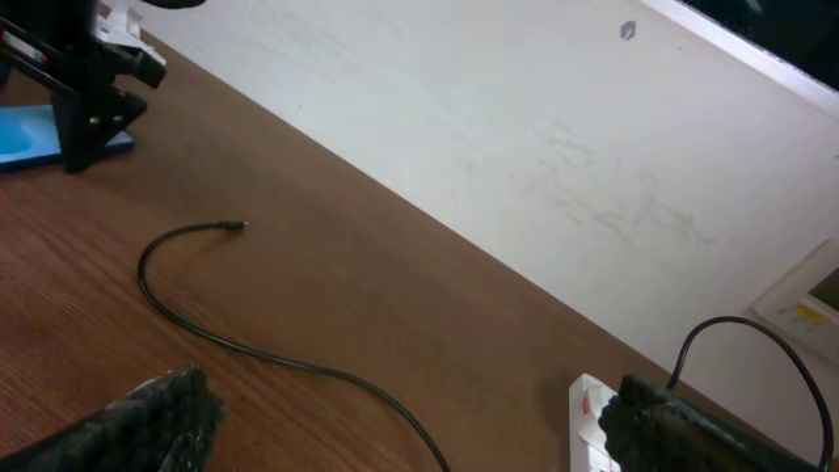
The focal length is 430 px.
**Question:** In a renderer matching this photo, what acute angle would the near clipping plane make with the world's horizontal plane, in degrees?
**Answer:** about 65°

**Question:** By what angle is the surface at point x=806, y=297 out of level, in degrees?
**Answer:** about 89°

